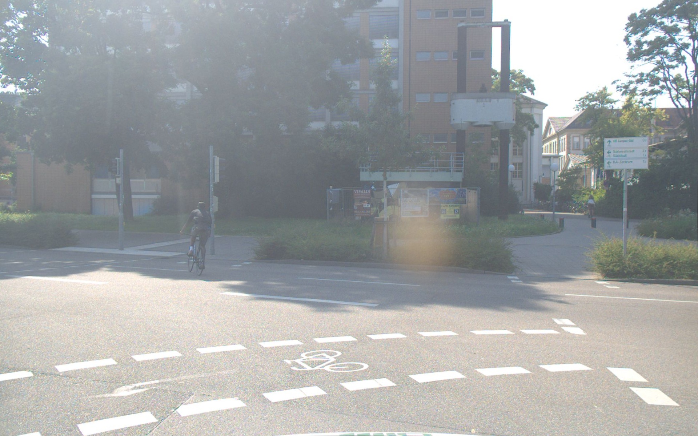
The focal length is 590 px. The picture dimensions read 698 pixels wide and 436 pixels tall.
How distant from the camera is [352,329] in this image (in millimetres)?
7674

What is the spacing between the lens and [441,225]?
25.6m

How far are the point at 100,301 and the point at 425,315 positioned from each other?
535 centimetres

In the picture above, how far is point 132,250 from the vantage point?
21.1m

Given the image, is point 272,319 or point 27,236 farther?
point 27,236

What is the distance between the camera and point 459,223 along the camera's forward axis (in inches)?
1022

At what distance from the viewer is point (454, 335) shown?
7.54 m

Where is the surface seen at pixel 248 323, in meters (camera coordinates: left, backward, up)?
(1.44, -7.93, -1.41)

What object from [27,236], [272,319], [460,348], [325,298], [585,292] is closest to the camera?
[460,348]

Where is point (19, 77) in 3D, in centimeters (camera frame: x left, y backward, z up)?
(1594, -2793, 622)

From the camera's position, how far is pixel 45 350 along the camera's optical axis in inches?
251

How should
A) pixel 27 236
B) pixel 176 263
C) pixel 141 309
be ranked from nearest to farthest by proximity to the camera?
pixel 141 309
pixel 176 263
pixel 27 236

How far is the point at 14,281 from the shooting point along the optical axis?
12373 mm

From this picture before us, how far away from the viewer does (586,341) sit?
23.7 ft

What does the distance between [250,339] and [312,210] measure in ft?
95.0

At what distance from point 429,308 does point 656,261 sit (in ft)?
26.1

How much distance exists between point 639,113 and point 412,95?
20140mm

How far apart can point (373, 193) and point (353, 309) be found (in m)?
18.4

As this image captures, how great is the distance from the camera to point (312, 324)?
26.3ft

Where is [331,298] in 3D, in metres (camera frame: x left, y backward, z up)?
(0.41, -10.43, -1.43)

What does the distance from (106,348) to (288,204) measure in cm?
3067

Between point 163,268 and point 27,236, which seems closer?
point 163,268

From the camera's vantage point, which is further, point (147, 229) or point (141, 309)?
point (147, 229)
